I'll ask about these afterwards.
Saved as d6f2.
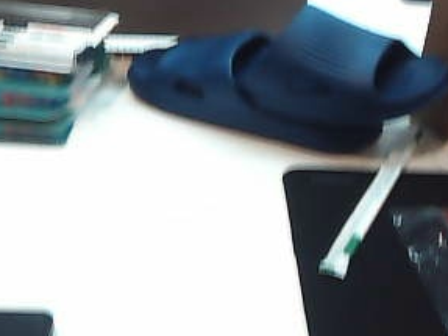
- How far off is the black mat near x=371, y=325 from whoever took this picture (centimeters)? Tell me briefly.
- The black mat near x=371, y=325 sits 47.5cm from the camera.
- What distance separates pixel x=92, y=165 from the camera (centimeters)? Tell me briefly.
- Measured from the camera, pixel x=92, y=165 is 63.1cm away.
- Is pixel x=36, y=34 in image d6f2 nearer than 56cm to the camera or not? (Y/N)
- N.
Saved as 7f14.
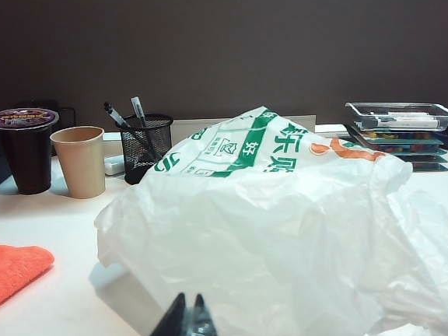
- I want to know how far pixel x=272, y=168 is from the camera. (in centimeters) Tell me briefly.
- In camera coordinates, pixel x=272, y=168 has a depth of 32.1cm.
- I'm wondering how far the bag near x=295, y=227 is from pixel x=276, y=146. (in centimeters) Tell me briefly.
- From pixel x=276, y=146 to the bag near x=295, y=227 it is 9.7cm.
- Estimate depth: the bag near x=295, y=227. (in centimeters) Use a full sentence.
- The distance between the lens and the bag near x=295, y=227 is 25.9cm.
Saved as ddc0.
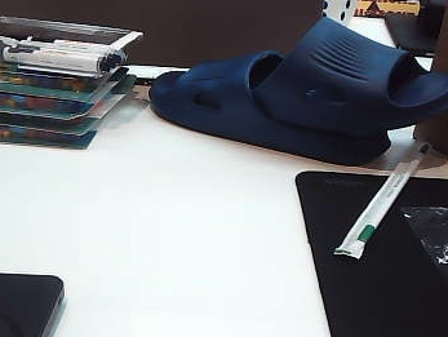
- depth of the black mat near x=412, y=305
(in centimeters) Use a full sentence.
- In camera coordinates, the black mat near x=412, y=305 has a depth of 37.1cm.
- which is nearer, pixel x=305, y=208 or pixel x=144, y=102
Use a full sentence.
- Pixel x=305, y=208 and pixel x=144, y=102 differ in depth, and the closer of them is pixel x=305, y=208.
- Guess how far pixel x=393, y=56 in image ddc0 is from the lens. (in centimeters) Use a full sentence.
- The distance between the lens and pixel x=393, y=56 in image ddc0 is 56.4cm.
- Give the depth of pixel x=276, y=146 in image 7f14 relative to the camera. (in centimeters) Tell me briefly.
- Pixel x=276, y=146 in image 7f14 sits 33.2cm from the camera.
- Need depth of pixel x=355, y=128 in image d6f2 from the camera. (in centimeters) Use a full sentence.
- The range from the camera to pixel x=355, y=128 in image d6f2 is 65.4cm.
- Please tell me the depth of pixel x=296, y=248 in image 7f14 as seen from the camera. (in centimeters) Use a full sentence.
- From where the picture was taken, pixel x=296, y=248 in image 7f14 is about 26.5cm away.
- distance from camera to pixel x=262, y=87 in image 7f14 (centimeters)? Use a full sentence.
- Judging by eye, pixel x=262, y=87 in image 7f14 is 75.2cm from the camera.
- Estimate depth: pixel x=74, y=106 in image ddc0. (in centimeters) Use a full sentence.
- Relative to the camera, pixel x=74, y=106 in image ddc0 sits at a depth of 58.1cm.
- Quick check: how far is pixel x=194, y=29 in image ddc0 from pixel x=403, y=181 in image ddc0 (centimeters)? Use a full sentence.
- The distance of pixel x=194, y=29 in image ddc0 from pixel x=403, y=181 in image ddc0 is about 34.7cm.
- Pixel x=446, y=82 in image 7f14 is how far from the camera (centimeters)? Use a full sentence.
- Along the camera's viewing axis, pixel x=446, y=82 in image 7f14 is 78.7cm out.
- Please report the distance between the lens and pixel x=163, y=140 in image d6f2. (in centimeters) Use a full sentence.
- The camera is separated from pixel x=163, y=140 in image d6f2 by 67.4cm.
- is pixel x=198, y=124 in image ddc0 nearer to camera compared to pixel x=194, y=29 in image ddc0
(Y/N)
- Y.
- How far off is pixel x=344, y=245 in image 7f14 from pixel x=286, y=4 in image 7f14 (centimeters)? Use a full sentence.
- The segment joining pixel x=286, y=4 in image 7f14 and pixel x=344, y=245 in image 7f14 has a length of 59.0cm.
